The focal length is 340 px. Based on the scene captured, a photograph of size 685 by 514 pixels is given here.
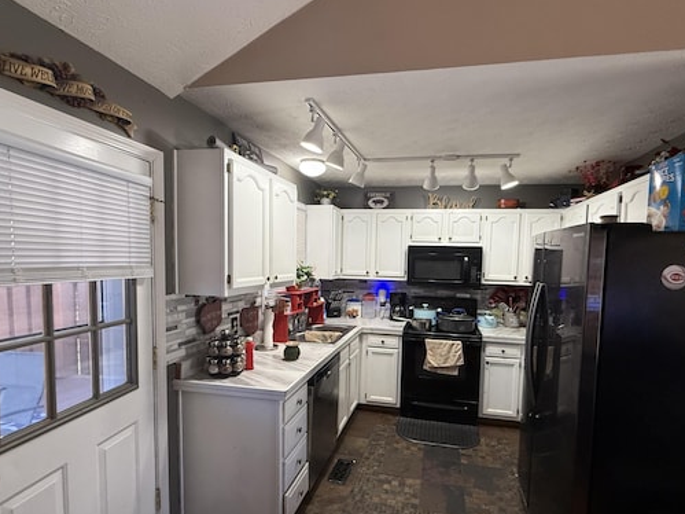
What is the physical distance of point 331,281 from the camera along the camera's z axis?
4.10 m

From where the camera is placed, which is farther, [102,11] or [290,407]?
[290,407]

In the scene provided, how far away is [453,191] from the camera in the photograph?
378 cm

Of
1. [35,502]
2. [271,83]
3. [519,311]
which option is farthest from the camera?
[519,311]

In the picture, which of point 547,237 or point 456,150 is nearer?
point 547,237

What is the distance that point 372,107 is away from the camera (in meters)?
1.89

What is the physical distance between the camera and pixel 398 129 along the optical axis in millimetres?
2192

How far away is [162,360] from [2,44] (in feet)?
4.40

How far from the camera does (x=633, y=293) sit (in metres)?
1.29

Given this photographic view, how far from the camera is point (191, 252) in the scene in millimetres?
1910

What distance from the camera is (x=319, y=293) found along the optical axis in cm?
377

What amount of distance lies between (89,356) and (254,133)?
161cm

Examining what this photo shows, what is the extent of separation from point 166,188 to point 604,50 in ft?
6.70

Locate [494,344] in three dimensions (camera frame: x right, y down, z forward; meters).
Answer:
(1.45, 0.83, 3.03)

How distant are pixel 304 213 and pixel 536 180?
2.39 m

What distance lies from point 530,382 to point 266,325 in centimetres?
182

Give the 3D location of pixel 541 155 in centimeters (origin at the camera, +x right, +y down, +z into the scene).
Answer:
(156, -77, 258)

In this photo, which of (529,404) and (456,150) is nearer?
(529,404)

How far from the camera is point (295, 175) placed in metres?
3.40

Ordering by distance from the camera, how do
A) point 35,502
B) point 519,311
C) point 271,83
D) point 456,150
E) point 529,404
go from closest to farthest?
point 35,502 → point 271,83 → point 529,404 → point 456,150 → point 519,311

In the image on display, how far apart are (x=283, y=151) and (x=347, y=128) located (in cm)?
75

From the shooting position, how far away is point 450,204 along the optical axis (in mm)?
3744

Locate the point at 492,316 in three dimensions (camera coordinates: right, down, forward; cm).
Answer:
(163, 65, 349)
